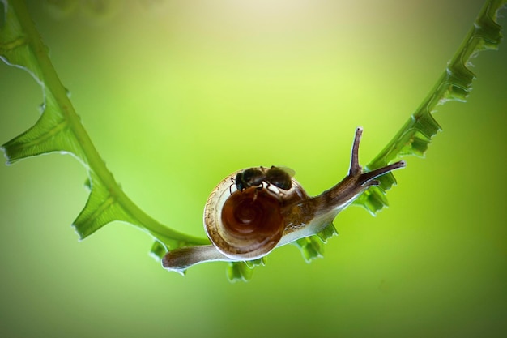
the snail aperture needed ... 8 mm
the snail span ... 24 mm
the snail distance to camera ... 61 mm
